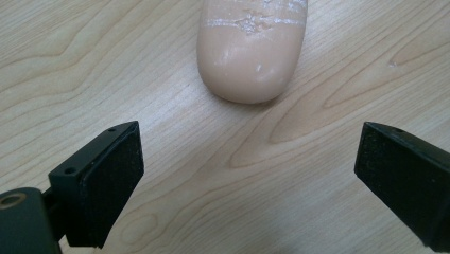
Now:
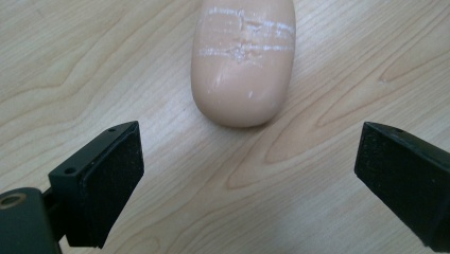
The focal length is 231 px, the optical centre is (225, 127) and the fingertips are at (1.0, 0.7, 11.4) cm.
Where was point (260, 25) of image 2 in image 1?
out of view
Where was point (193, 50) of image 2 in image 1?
[201, 22]
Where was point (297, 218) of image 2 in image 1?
[299, 200]
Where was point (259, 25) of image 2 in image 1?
out of view
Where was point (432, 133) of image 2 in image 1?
[440, 120]
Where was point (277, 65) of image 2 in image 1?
[287, 39]
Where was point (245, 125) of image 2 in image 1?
[251, 102]
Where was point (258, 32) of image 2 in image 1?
[269, 3]
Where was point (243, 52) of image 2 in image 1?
[253, 24]
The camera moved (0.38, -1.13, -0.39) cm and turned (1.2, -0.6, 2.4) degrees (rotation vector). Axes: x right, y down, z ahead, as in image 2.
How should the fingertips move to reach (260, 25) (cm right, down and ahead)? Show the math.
Match in image 1: out of view, so can't triangulate
Depth ≈ 12.3 cm
Right of the camera = (x - centre x) · depth / focal length = (260 - 225) · 12.3 / 231 = 1.9 cm
Down from the camera = (y - centre y) · depth / focal length = (25 - 127) · 12.3 / 231 = -5.4 cm
Offset = (right, down, depth) - fingertips = (1.9, -5.4, 12.3) - (1.0, 0.7, 11.4) = (0.9, -6.1, 0.9) cm
Between the fingers? no
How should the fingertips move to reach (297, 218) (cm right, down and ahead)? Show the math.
Match in image 1: (299, 200)
Lens distortion: small
Corrected for the turn = (299, 200) rotated by (-1.2, 0.6, -2.4) degrees = (305, 202)
Disparity in y = 202 - 218 = -16 px
Pixels from centre = 202 - 127 = 75 px
Depth = (focal length · move down - pixels from centre · move ahead) / disparity = (231 · (-1.13) - 75 · (-0.39)) / (-16) = (-261.03 - (-29.25)) / (-16) = -231.78 / (-16) = 14.5 cm
Right of the camera = (x - centre x) · depth / focal length = (297 - 225) · 14.5 / 231 = 4.5 cm
Down from the camera = (y - centre y) · depth / focal length = (218 - 127) · 14.5 / 231 = 5.7 cm
Offset = (right, down, depth) - fingertips = (4.5, 5.7, 14.5) - (1.0, 0.7, 11.4) = (3.5, 5.0, 3.1) cm
Between the fingers? no
